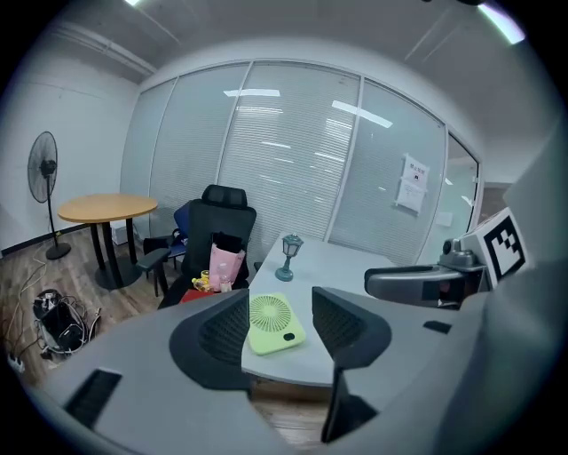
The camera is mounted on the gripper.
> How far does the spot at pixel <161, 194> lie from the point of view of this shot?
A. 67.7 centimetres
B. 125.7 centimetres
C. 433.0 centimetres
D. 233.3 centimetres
B
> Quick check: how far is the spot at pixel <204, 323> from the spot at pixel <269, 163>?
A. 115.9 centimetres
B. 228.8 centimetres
A
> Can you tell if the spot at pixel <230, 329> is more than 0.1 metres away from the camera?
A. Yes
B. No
B
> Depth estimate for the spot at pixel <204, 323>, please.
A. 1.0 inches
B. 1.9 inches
B
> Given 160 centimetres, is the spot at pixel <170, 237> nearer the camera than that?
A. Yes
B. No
A
